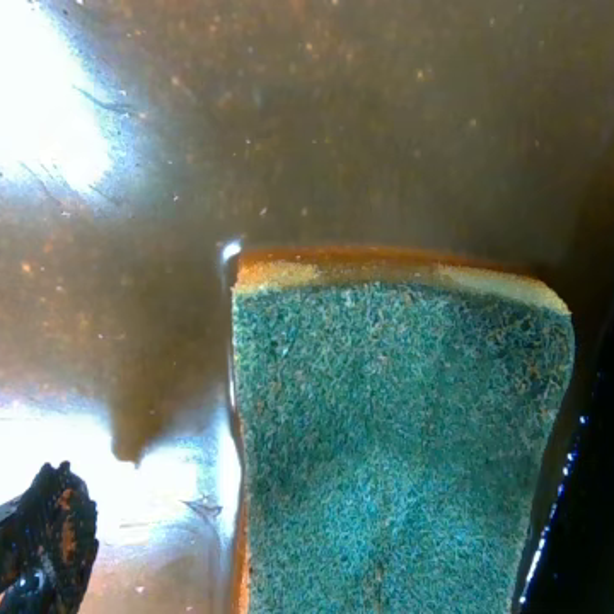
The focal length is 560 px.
### Q: how far are the fingertips from the sponge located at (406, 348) in millimeters?
approx. 28 mm

